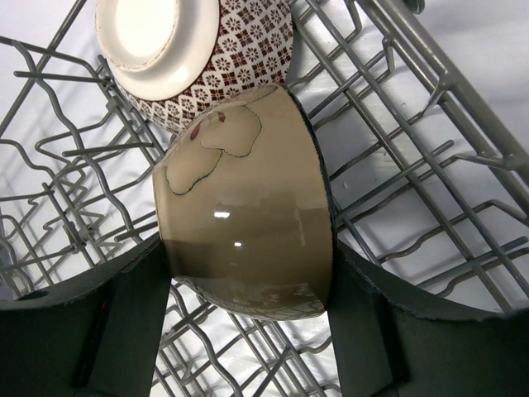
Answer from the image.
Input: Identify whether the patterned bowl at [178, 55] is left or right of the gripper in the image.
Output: left
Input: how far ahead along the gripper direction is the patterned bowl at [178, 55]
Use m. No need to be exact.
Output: 0.07
